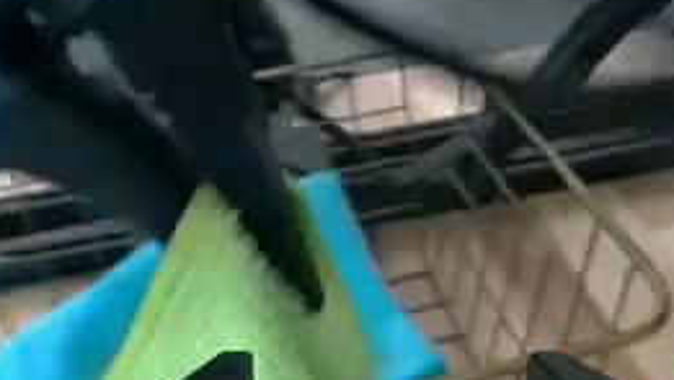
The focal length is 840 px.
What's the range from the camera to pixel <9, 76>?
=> 167 millimeters
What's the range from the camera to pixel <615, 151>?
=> 487 millimeters
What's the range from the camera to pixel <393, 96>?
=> 507 millimeters
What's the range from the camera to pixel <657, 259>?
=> 431 millimeters
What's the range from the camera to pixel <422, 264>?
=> 440 millimeters
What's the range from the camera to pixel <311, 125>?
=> 468 millimeters
